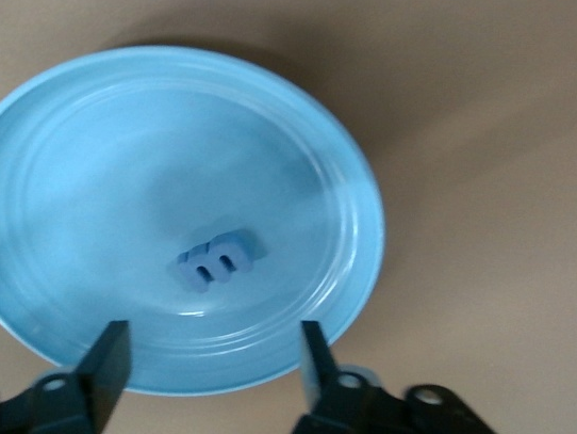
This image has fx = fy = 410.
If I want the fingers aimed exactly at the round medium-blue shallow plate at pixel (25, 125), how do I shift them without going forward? Left 7.9 cm, then up 8.5 cm
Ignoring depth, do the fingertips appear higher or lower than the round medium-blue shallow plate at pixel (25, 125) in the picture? Lower
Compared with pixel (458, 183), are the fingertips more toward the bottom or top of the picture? Bottom
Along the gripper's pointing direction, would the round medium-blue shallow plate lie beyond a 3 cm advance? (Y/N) N
